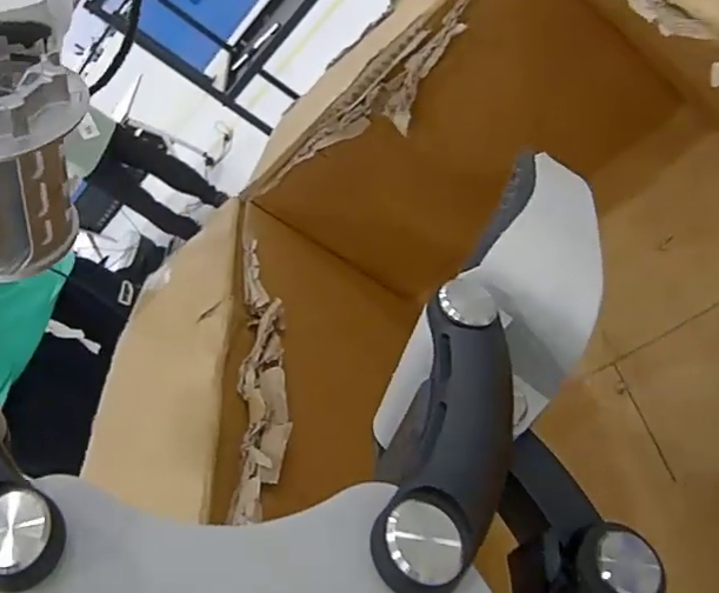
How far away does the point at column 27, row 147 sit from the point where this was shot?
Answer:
8.1 inches.
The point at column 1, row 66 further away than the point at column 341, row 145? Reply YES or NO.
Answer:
NO.
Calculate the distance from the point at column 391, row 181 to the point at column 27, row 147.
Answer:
9.3 inches.
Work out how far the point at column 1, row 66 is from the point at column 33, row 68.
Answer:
0.5 inches.
